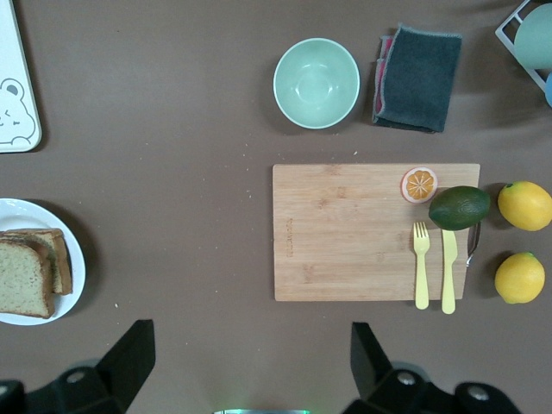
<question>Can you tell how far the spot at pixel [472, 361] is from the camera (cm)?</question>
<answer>Somewhere near 62.3 cm.</answer>
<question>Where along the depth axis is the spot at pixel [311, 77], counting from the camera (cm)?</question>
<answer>Maybe 49.7 cm.</answer>
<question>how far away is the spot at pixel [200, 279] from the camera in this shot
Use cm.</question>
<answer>That's 59.4 cm.</answer>
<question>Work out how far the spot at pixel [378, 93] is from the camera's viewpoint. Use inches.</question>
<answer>Somewhere near 19.4 in.</answer>
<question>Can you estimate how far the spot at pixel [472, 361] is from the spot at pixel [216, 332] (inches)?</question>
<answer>Around 19.0 in.</answer>
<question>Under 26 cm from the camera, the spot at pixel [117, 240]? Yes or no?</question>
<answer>No.</answer>
